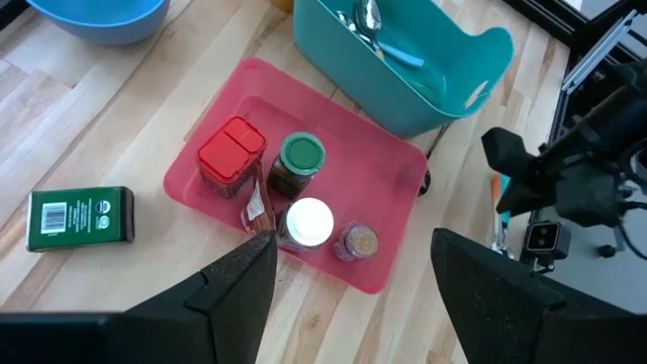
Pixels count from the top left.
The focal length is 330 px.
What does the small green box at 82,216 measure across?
5.5 cm.
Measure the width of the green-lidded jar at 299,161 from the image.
3.9 cm.
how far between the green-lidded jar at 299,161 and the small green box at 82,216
22.1 cm.
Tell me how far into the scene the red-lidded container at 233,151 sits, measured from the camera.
32.3 cm.
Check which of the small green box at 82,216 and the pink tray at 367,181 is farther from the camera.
The pink tray.
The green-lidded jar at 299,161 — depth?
31.3 cm.
